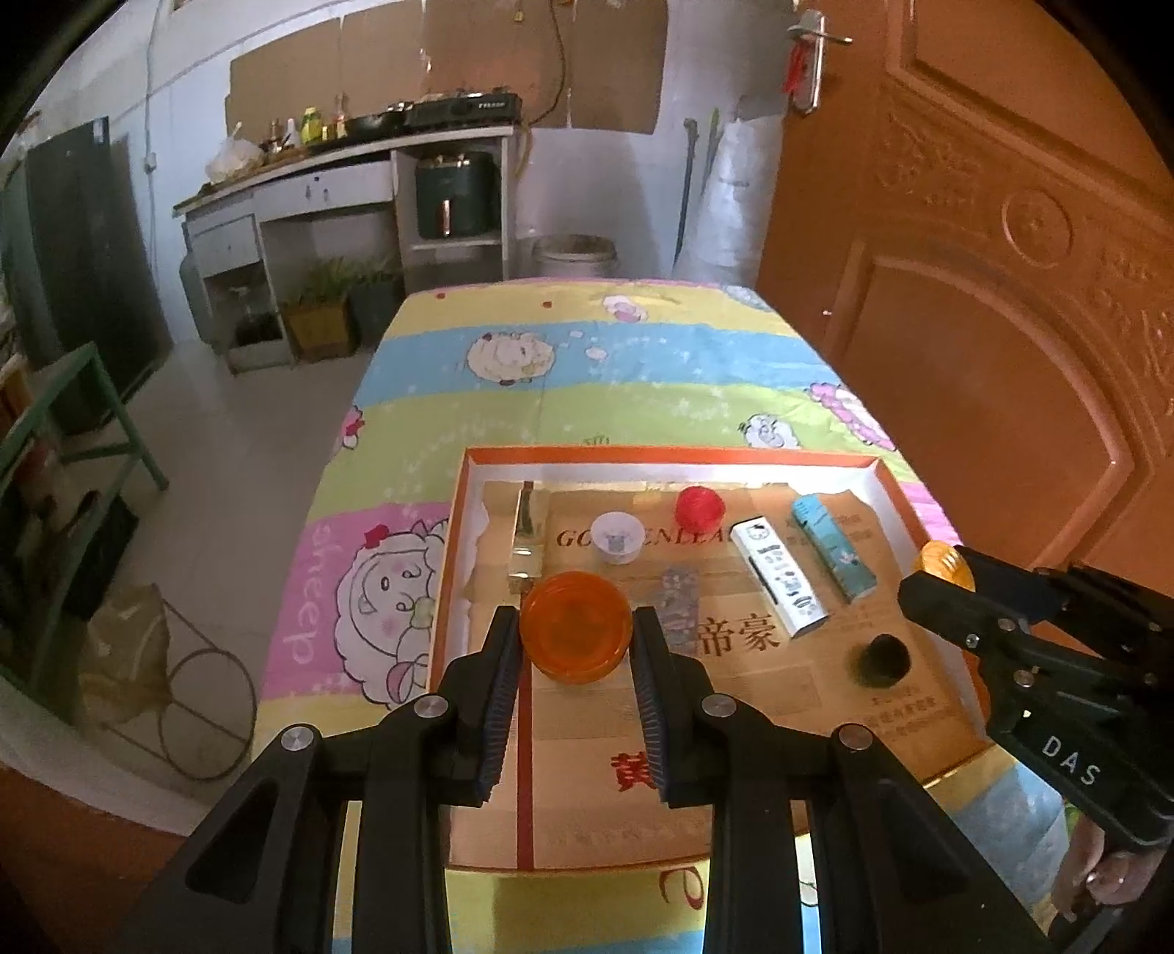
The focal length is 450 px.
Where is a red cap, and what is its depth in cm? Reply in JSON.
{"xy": [700, 509], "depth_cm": 27.0}
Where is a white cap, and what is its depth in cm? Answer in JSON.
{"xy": [616, 537], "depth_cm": 25.3}
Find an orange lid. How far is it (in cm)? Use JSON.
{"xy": [577, 627], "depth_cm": 11.7}
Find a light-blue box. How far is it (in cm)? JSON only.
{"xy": [833, 545], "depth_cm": 25.6}
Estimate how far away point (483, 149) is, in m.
1.087
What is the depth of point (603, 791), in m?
0.163
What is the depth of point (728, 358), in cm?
43.1
